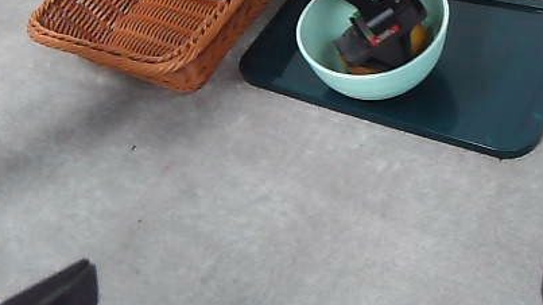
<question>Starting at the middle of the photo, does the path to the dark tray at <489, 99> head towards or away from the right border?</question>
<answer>towards</answer>
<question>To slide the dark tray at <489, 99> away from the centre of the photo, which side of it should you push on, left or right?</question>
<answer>left</answer>
